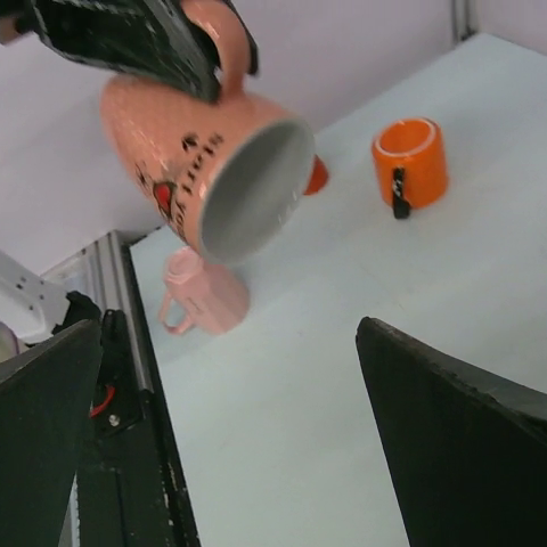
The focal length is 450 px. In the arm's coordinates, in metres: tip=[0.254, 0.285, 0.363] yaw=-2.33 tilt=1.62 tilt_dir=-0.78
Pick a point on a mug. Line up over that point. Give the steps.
Mug: pixel (193, 148)
Where the gripper would land: (391, 539)
Offset right in the image ≈ 0.001 m
Offset up in the image ≈ 0.054 m
Image right, in the arm's axes = (cos(yaw), sin(yaw)) = (cos(-2.33), sin(-2.33)) = (-0.688, -0.725)
Image up, in the arm's axes = (-sin(yaw), cos(yaw)) = (0.725, -0.688)
Move = offset right × image right + offset up × image up = 0.001 × (-0.688, -0.725) + 0.054 × (0.725, -0.688) = (0.038, -0.038) m
Target = tip + move = (0.254, 0.285) + (0.038, -0.038) = (0.292, 0.247) m
Length of the move = √(0.038² + (-0.038)²) = 0.054 m
Lined up before the move (within 0.02 m)? 0.054 ≥ 0.02, so no
